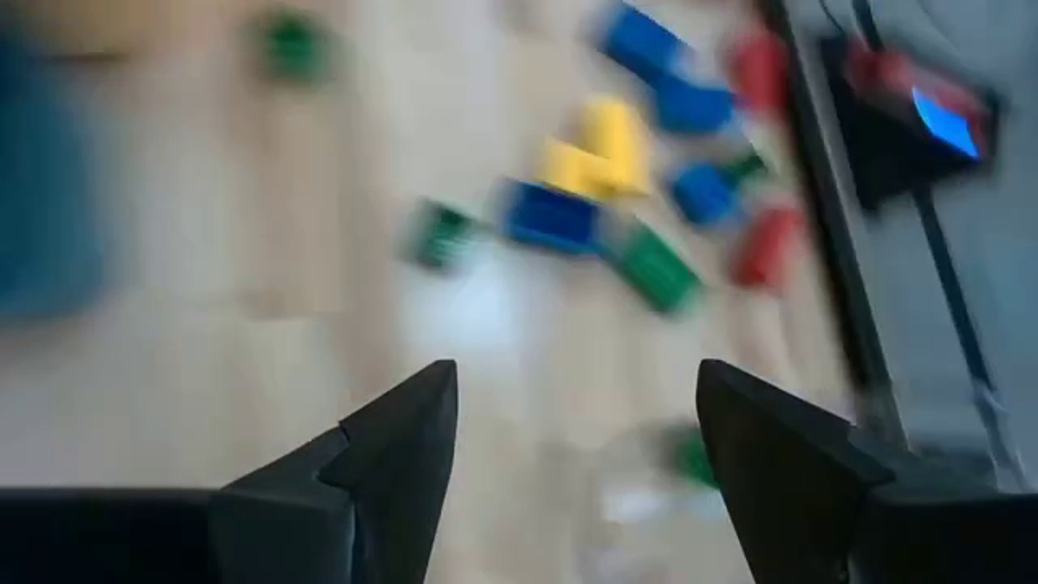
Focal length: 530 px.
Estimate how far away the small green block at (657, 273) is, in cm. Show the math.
Actual span ≈ 5.4 cm
Opposite edges: (627, 242), (684, 300)
Span in pixels = √((684 - 627)² + (300 - 242)²) = 81 px
Distance from the camera = focal length · actual span / span in pixels = 530 · 5.4 / 81 = 35.3 cm
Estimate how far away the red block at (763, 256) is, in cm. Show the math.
Actual span ≈ 6.2 cm
Opposite edges: (754, 287), (779, 208)
Span in pixels = √((779 - 754)² + (287 - 208)²) = 83 px
Distance from the camera = focal length · actual span / span in pixels = 530 · 6.2 / 83 = 39.6 cm
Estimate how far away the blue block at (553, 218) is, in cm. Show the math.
Actual span ≈ 5.6 cm
Opposite edges: (511, 207), (595, 230)
Span in pixels = √((595 - 511)² + (230 - 207)²) = 87 px
Distance from the camera = focal length · actual span / span in pixels = 530 · 5.6 / 87 = 34.1 cm
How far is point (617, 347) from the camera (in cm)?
35.0
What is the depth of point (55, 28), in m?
0.29
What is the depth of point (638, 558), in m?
0.33
